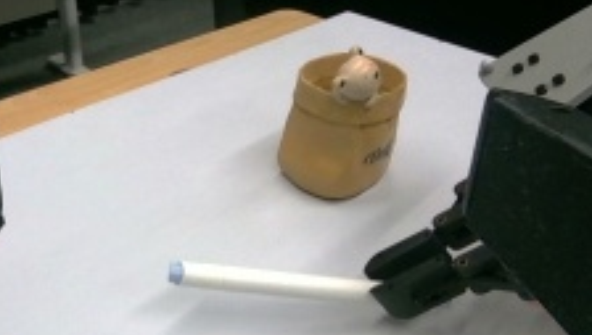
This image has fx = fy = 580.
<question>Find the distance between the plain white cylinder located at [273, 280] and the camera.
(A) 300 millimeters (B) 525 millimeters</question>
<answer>(A) 300 millimeters</answer>
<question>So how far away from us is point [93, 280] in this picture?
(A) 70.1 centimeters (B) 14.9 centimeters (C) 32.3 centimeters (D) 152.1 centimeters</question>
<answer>(C) 32.3 centimeters</answer>
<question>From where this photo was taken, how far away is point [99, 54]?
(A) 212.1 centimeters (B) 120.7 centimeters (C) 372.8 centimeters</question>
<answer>(A) 212.1 centimeters</answer>
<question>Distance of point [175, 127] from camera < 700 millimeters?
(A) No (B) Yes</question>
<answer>(B) Yes</answer>
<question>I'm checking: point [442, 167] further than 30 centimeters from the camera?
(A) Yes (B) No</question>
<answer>(A) Yes</answer>
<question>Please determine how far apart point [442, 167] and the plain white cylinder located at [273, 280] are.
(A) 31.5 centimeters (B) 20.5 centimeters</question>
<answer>(B) 20.5 centimeters</answer>
